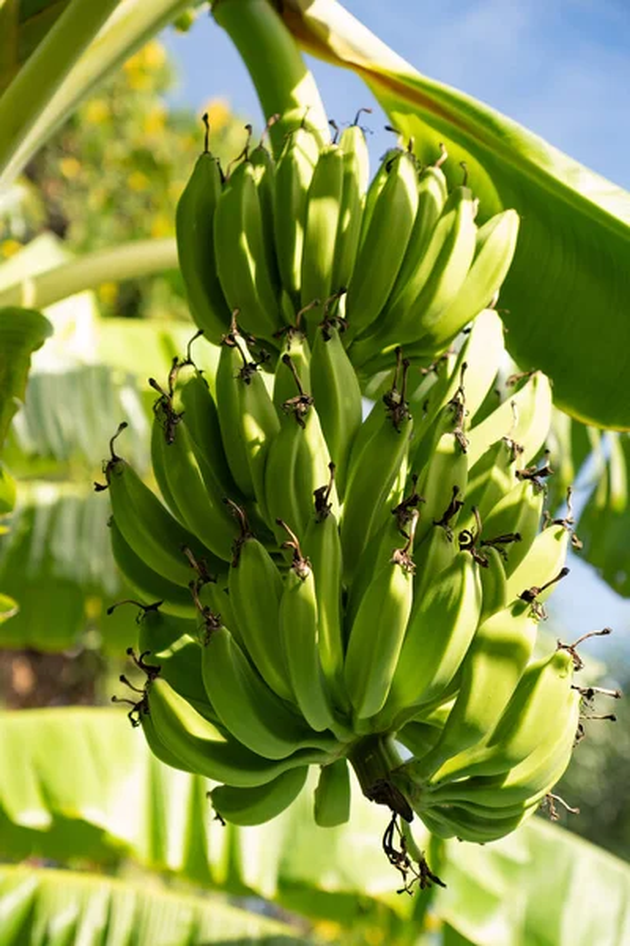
How far does the banana bunch at column 345, row 557 lie from the point of view of this shot? (Unit: m) Roughly is fine. Reply in plain English.
Answer:
1.2 meters or so.
State how much farther from the camera point column 295, row 27 is than the green banana at column 326, row 590. (Unit: m) Roughly is fine. Reply in plain English.
Answer:
0.3 meters more distance.
Give the depth of point column 311, row 224 relative to the camera. (Unit: m) Roughly is fine. Reply in plain English.
Answer:
It's roughly 1.2 meters from the lens.
Distance of point column 386, row 196 from the lens? (Unit: m) Roughly is fine. Reply in plain English.
Answer:
1.3 meters.
Point column 386, row 196 from the green banana at column 326, row 590, distance? (Unit: m) Roughly is fine. Reply in plain English.
Answer:
It comes to 0.3 meters.
What's the distance from my viewpoint to point column 411, row 260? (Unit: m) Roughly is fine. Reply in plain English.
Answer:
Somewhere near 1.3 meters.
The banana bunch at column 345, row 557 is how far from point column 411, row 260? (Unit: m) Roughly is fine. Reply in plain English.
Answer:
That's roughly 0.3 meters.
